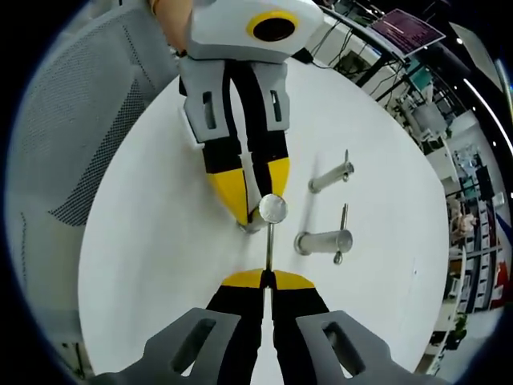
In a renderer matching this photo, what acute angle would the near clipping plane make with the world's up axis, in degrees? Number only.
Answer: 67
